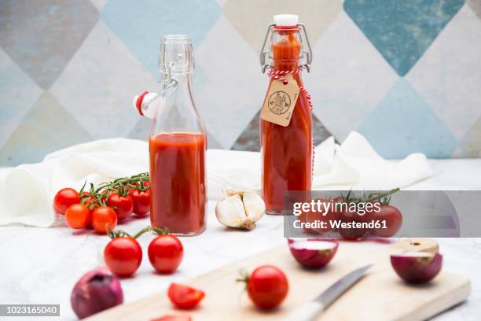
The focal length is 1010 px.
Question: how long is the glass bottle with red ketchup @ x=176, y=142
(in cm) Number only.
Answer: 19.9

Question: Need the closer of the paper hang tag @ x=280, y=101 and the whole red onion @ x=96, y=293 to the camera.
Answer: whole red onion

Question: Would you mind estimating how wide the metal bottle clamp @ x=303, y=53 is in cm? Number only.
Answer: 5.4

